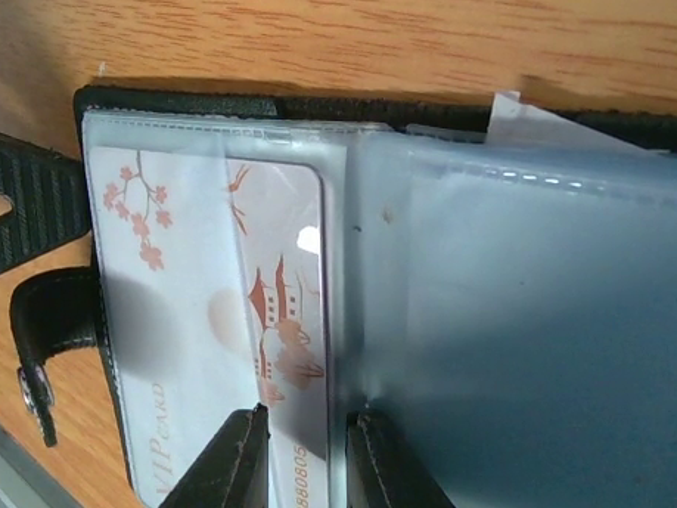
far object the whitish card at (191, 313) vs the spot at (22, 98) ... the spot at (22, 98)
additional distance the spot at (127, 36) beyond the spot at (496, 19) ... 4 centimeters
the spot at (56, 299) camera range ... 12 centimeters
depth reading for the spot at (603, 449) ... 7 centimeters
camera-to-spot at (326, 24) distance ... 8 centimeters
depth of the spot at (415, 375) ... 8 centimeters
